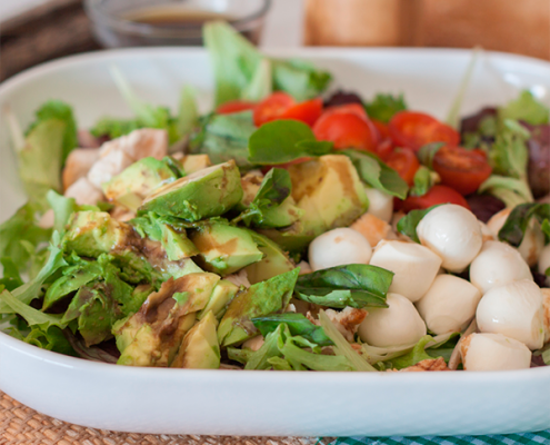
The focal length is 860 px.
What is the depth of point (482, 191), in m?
0.359
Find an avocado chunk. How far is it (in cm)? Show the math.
Pixel: (321, 200)
Opposite edges: (282, 247), (351, 162)
Apparent size = sqrt((351 - 282)**2 + (247 - 162)**2) = 109 px
True size ~ 4.1 cm
Distance = focal length * true size / apparent size = 860 * 4.1 / 109 = 32.3 cm
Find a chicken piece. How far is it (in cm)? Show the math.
Pixel: (139, 145)
Opposite edges: (100, 149), (167, 141)
Apparent size = sqrt((167 - 100)**2 + (149 - 141)**2) = 67 px
True size ~ 2.7 cm
Distance = focal length * true size / apparent size = 860 * 2.7 / 67 = 34.7 cm
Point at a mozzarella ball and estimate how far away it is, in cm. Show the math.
Pixel: (407, 267)
Opposite edges: (378, 245), (430, 284)
Apparent size = sqrt((430 - 378)**2 + (284 - 245)**2) = 65 px
True size ~ 2.2 cm
Distance = focal length * true size / apparent size = 860 * 2.2 / 65 = 29.1 cm
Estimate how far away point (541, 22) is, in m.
0.539
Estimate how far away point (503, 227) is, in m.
0.322
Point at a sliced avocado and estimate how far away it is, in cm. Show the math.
Pixel: (163, 320)
Opposite edges: (121, 364), (209, 274)
Apparent size = sqrt((209 - 121)**2 + (364 - 274)**2) = 126 px
True size ~ 4.1 cm
Distance = focal length * true size / apparent size = 860 * 4.1 / 126 = 28.0 cm
